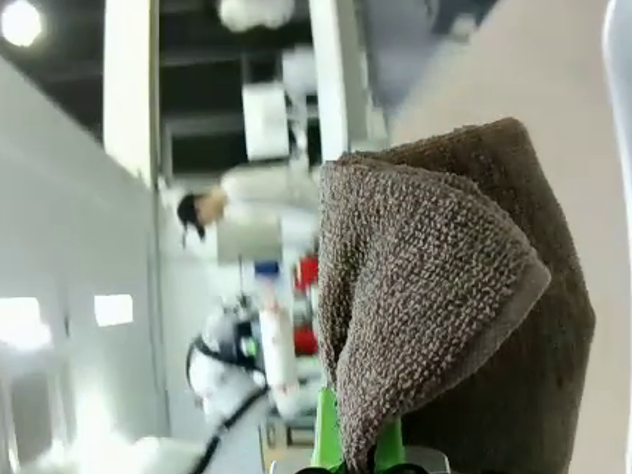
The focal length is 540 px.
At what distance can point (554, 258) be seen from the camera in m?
0.140

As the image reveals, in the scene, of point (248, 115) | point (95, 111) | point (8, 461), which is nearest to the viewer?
point (8, 461)

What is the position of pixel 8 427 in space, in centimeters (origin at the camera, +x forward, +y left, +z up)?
(239.1, 161.2, -100.8)

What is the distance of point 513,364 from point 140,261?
562.2 centimetres

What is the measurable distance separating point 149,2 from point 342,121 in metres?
5.575

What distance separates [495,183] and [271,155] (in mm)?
5268

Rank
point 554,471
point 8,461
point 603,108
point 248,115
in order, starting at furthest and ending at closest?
point 248,115 → point 8,461 → point 603,108 → point 554,471

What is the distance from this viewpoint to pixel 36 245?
303.1 cm

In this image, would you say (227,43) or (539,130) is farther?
(227,43)

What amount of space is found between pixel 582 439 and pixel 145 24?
6882mm

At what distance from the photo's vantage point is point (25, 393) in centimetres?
264.8

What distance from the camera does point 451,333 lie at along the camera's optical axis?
0.100m

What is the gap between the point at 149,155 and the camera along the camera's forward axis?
6.078 m

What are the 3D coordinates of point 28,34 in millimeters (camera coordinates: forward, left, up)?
(4449, 2721, 2020)

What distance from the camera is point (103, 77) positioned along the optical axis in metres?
6.074

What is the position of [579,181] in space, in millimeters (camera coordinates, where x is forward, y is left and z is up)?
(410, -220, 47)

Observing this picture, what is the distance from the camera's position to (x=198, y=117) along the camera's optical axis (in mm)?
6419

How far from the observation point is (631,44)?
305 millimetres

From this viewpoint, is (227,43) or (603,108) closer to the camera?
(603,108)

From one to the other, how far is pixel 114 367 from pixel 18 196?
6.305ft

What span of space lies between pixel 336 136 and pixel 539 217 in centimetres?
180.2

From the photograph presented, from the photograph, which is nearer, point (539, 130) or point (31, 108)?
point (539, 130)

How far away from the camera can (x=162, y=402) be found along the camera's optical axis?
5.448 meters
